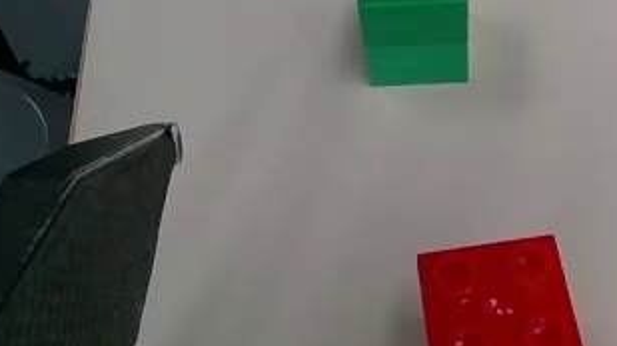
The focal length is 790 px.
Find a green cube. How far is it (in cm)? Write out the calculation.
Pixel: (414, 5)
Edge pixels: (358, 5), (468, 5)
Size in pixels = 468 − 358 = 110 px
Real size ≈ 3.0 cm
Distance from the camera = focal length × real size ÷ size in pixels = 790 × 3.0 ÷ 110 = 21.5 cm
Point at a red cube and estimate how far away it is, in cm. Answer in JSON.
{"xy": [502, 335], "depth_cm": 15.5}
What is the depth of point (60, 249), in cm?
6.8
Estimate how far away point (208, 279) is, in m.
0.203
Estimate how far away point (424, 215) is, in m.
0.212
